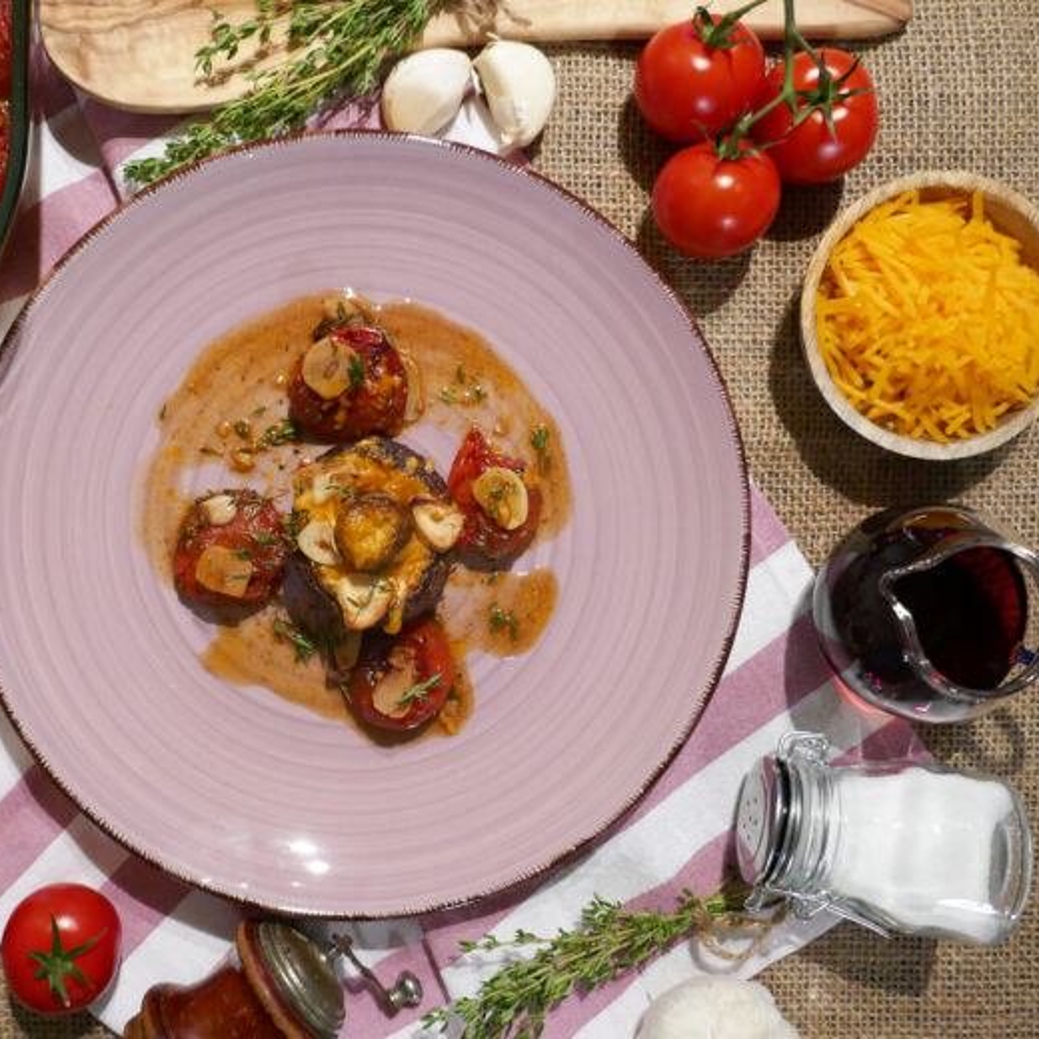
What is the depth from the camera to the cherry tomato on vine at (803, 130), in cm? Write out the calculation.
Opposite edges: (817, 48), (817, 185)
Actual size across the view ≈ 4.7 cm
Apparent size = 185 - 48 = 137 px
Focal length ≈ 1080 px
Distance = focal length · actual size / apparent size = 1080 · 4.7 / 137 = 37.1 cm
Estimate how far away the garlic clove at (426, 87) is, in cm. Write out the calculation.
Opposite edges: (381, 89), (471, 89)
Actual size across the view ≈ 3.2 cm
Apparent size = 471 - 381 = 90 px
Distance = focal length · actual size / apparent size = 1080 · 3.2 / 90 = 38.4 cm
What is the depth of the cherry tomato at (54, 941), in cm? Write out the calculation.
Opposite edges: (60, 882), (60, 1015)
Actual size across the view ≈ 4.5 cm
Apparent size = 1015 - 882 = 133 px
Distance = focal length · actual size / apparent size = 1080 · 4.5 / 133 = 36.5 cm
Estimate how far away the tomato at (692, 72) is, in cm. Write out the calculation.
Opposite edges: (699, 7), (699, 141)
Actual size across the view ≈ 4.6 cm
Apparent size = 141 - 7 = 134 px
Distance = focal length · actual size / apparent size = 1080 · 4.6 / 134 = 37.1 cm
